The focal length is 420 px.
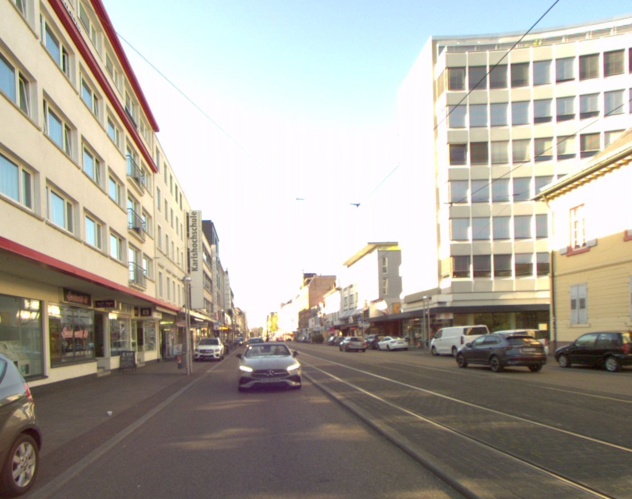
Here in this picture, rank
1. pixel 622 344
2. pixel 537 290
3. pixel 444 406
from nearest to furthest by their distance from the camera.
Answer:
1. pixel 444 406
2. pixel 622 344
3. pixel 537 290

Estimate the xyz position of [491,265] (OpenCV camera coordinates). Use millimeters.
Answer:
(14592, 1777, 38763)

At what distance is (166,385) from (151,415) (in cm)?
616

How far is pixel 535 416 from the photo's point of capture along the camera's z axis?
7646 millimetres

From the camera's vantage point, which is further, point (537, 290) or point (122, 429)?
point (537, 290)

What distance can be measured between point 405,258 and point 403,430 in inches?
1663

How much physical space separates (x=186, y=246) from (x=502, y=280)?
28429mm

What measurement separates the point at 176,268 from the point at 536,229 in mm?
30459

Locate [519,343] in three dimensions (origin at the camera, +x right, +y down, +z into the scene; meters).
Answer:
(7.11, 3.44, 15.70)

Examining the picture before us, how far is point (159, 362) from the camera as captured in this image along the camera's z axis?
2621 cm

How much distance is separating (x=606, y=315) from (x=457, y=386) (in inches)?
529

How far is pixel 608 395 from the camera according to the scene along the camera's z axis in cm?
1096

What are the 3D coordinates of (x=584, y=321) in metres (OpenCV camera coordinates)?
(13.27, 3.83, 22.85)

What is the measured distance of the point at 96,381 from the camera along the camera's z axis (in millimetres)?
15005

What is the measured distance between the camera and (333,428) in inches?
281

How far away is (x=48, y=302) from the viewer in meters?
12.3

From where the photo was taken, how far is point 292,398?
35.2 feet

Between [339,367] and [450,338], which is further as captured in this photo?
[450,338]

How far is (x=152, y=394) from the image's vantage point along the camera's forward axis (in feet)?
39.0

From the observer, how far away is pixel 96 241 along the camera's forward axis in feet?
57.7

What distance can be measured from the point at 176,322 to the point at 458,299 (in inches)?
944

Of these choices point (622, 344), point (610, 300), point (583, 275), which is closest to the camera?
point (622, 344)

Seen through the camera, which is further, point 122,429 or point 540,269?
point 540,269
